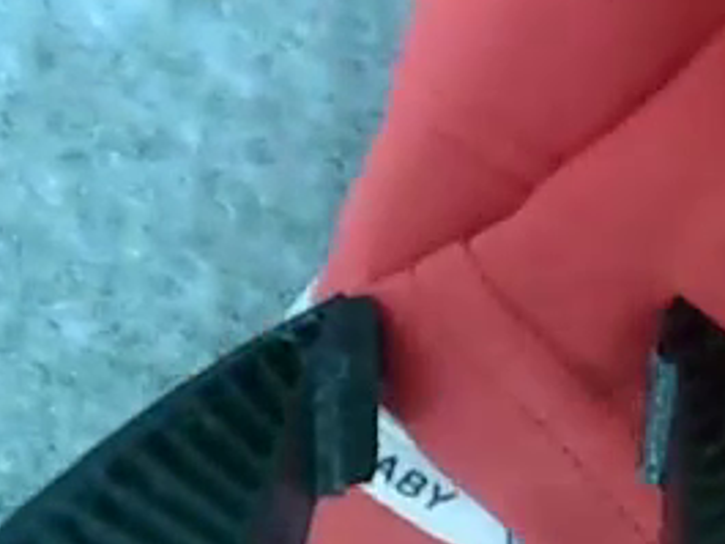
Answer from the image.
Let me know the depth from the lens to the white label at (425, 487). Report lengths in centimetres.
15.3 centimetres
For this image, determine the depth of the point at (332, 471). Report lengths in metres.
0.124 metres
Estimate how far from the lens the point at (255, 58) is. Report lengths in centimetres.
13.3 centimetres
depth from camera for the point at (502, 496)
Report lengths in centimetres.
14.2 centimetres
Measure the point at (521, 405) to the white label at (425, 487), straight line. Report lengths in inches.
0.8 inches
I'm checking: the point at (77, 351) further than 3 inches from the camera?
yes
